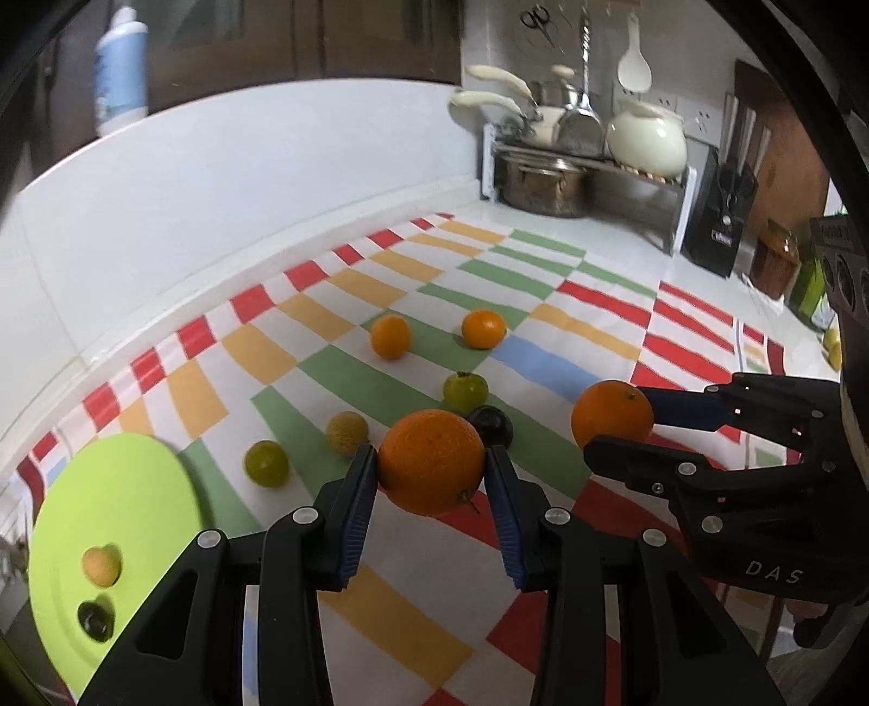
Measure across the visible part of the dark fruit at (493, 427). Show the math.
Real span ≈ 3.0 cm
Edge pixels: (479, 407), (508, 448)
Apparent span = √((508 − 479)² + (448 − 407)²) = 50 px
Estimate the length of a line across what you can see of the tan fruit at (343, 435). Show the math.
Real span ≈ 2.6 cm
Edge pixels: (330, 446), (364, 419)
Apparent span = √((364 − 330)² + (446 − 419)²) = 43 px
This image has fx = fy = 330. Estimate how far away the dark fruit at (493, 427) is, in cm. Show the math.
Distance from the camera = focal length × real span / apparent span = 330 × 3.0 / 50 = 19.8 cm
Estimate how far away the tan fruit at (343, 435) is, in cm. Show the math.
Distance from the camera = focal length × real span / apparent span = 330 × 2.6 / 43 = 20.0 cm
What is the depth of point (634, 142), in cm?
37.8
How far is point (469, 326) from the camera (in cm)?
25.7
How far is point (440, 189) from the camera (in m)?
0.53
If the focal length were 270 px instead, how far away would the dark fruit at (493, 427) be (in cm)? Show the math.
Distance from the camera = focal length × real span / apparent span = 270 × 3.0 / 50 = 16.2 cm
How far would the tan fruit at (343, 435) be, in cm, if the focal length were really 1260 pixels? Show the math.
Distance from the camera = focal length × real span / apparent span = 1260 × 2.6 / 43 = 76.2 cm
